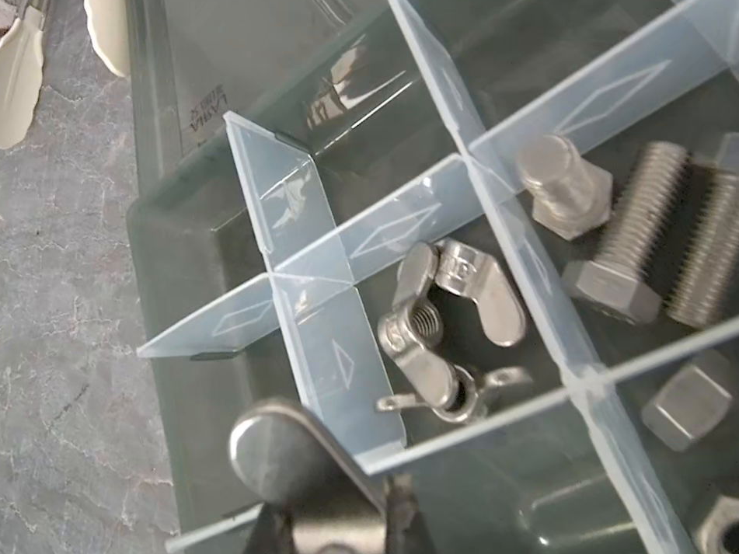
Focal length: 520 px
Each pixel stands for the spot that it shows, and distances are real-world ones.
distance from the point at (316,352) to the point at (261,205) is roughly 2.1 inches
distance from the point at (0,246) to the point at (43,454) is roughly 6.3 inches
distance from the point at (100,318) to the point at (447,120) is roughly 10.2 inches
